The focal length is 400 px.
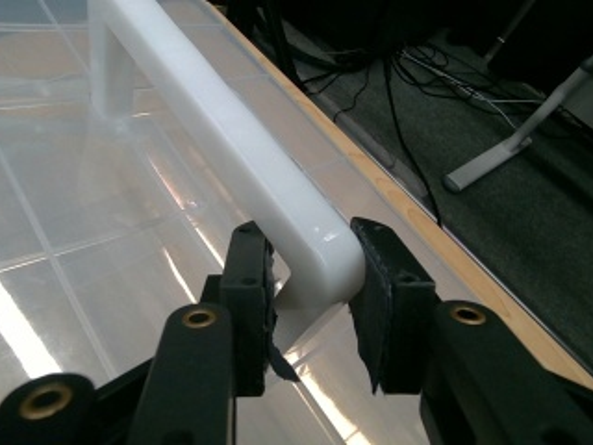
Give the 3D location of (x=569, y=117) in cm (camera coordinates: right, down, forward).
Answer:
(115.8, -44.5, 175.8)

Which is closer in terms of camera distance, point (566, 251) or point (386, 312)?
point (386, 312)

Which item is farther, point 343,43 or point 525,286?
point 343,43

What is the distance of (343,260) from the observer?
0.091 m

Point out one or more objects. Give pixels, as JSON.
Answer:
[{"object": "white handle", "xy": [256, 175]}, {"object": "clear box lid", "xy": [25, 279]}]

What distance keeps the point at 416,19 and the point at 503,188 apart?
0.767m

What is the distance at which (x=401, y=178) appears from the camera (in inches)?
54.80

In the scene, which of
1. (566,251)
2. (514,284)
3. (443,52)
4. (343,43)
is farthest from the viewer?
(443,52)

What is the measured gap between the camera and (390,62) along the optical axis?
1729mm

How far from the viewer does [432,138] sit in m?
1.541

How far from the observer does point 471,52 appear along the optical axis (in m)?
1.922

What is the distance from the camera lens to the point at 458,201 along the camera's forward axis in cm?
140.5

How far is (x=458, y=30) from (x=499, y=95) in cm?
38.9

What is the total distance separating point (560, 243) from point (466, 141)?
48.5 cm

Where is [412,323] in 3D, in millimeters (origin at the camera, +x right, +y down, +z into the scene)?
(22, 19, 77)

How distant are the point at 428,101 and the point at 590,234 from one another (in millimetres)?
758

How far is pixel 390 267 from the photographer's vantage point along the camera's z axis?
81mm

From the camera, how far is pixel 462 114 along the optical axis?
1.662 meters
